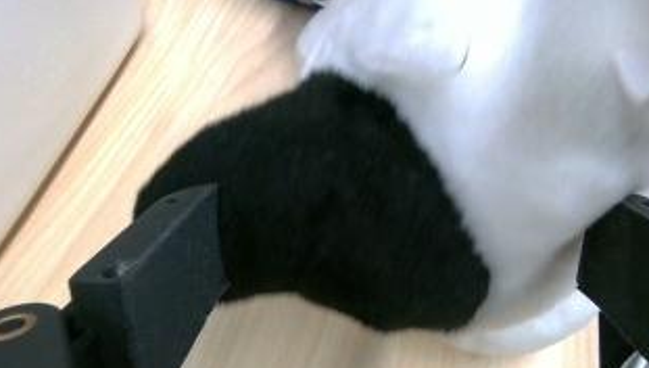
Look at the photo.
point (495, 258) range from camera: 9.9 cm
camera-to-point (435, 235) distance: 8.3 cm
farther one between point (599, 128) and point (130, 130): point (130, 130)
